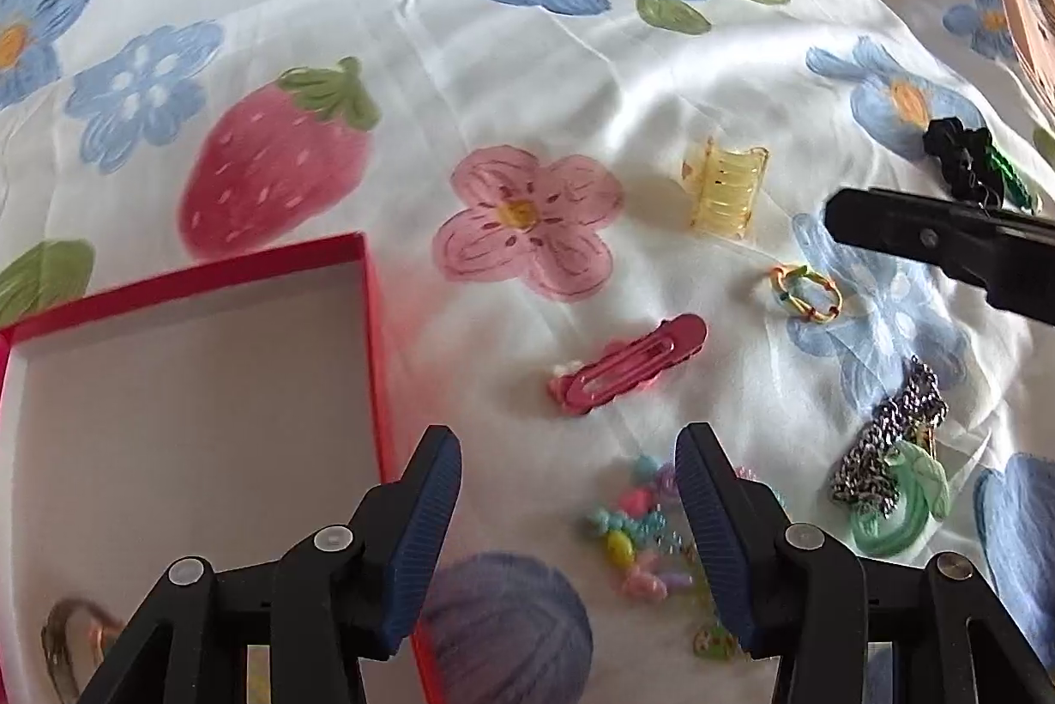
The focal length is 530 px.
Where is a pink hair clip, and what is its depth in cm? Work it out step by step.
Pixel: (629, 363)
Edges: (554, 400), (707, 328)
Span in the image = √((707 − 554)² + (400 − 328)²) = 169 px
Actual span ≈ 6.0 cm
Distance = focal length × actual span ÷ span in the image = 530 × 6.0 ÷ 169 = 18.8 cm
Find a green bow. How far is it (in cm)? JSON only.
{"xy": [911, 497], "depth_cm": 14.8}
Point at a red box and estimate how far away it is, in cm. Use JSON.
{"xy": [370, 367], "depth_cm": 14.7}
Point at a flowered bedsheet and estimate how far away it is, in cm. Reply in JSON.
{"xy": [577, 75], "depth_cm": 25.4}
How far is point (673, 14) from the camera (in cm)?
31.3
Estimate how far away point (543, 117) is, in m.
0.24
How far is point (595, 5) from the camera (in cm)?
30.3
